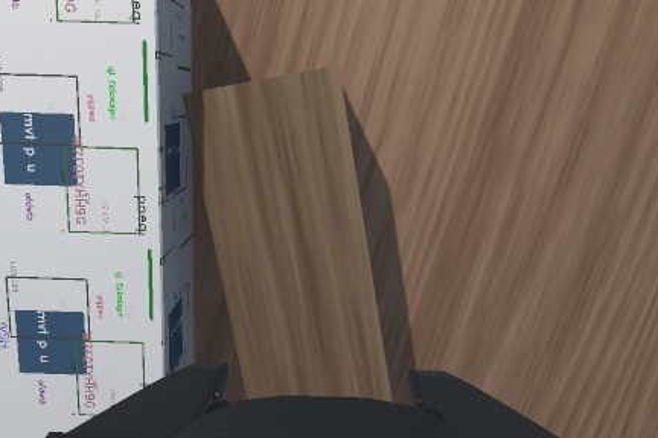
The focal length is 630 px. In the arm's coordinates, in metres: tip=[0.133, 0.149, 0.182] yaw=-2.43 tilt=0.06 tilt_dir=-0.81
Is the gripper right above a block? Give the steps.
Block: at (290, 234)
Going straight down, the gripper lands at: (316, 259)
Gap right in the image ≈ -0.011 m
Gap up in the image ≈ 0.010 m
Image right, in the arm's axes = (cos(yaw), sin(yaw)) = (cos(-2.43), sin(-2.43)) = (-0.757, -0.653)
Image up, in the arm's axes = (-sin(yaw), cos(yaw)) = (0.653, -0.757)
Move = gap right * image right + gap up * image up = -0.011 * (-0.757, -0.653) + 0.010 * (0.653, -0.757) = (0.015, 0.000) m
Goal = tip + move = (0.133, 0.149) + (0.015, 0.000) = (0.148, 0.149) m
Distance to move = sqrt(0.015^2 + 0.000^2) = 0.015 m
Lined up (within 0.02 m)? 0.015 < 0.02, so yes
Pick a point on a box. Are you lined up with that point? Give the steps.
Box: at (63, 158)
Going straight down, the gripper lands at: (316, 259)
Gap right in the image ≈ -0.096 m
Gap up in the image ≈ 0.040 m
Image right, in the arm's axes = (cos(yaw), sin(yaw)) = (cos(-2.43), sin(-2.43)) = (-0.757, -0.653)
Image up, in the arm's axes = (-sin(yaw), cos(yaw)) = (0.653, -0.757)
Move = gap right * image right + gap up * image up = -0.096 * (-0.757, -0.653) + 0.040 * (0.653, -0.757) = (0.099, 0.032) m
Goal = tip + move = (0.133, 0.149) + (0.099, 0.032) = (0.232, 0.181) m
Distance to move = sqrt(0.099^2 + 0.032^2) = 0.104 m
Lined up (within 0.02 m)? 0.104 >= 0.02, so no
